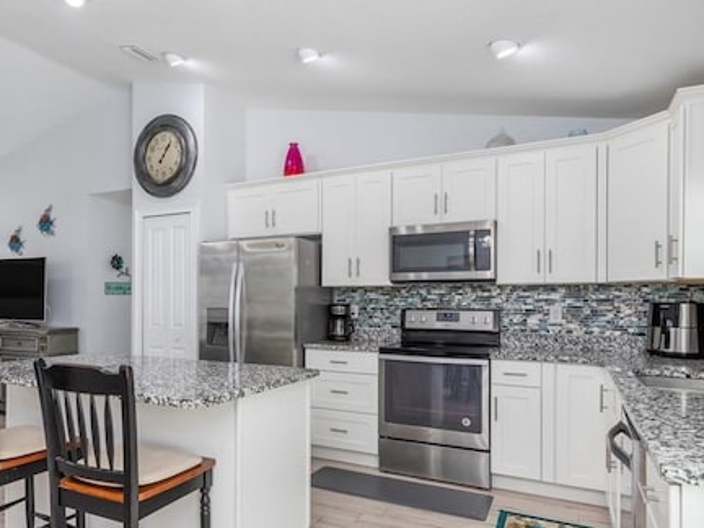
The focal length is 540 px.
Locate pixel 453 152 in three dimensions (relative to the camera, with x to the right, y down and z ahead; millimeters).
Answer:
(768, -858, 4358)

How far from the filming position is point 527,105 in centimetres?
400

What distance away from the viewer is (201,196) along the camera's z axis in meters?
4.40

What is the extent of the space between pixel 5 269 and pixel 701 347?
6077 mm

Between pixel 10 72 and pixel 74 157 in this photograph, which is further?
pixel 74 157

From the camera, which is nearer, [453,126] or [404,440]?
[404,440]

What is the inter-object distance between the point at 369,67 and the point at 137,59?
1869 mm

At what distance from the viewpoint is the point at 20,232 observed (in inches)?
225

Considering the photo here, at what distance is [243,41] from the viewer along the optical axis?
352 cm

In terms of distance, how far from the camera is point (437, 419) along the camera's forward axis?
359 cm

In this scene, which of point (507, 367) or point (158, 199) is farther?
point (158, 199)

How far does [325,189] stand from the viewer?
430 centimetres

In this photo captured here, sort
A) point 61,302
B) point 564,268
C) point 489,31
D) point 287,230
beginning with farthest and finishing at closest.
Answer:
point 61,302
point 287,230
point 564,268
point 489,31

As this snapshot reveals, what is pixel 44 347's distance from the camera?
4.94m

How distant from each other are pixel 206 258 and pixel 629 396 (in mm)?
3174

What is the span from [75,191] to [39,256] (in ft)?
2.78

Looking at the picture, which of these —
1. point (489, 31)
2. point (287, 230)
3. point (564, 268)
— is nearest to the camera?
point (489, 31)

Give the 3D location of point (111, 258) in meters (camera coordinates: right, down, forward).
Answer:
(-2.60, -0.06, 5.58)

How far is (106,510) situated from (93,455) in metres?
0.25

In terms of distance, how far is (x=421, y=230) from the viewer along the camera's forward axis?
12.9ft

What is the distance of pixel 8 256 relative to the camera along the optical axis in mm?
5782

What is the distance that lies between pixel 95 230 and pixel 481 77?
399 centimetres

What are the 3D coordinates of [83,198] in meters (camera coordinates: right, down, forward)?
(-2.77, -0.68, 5.34)
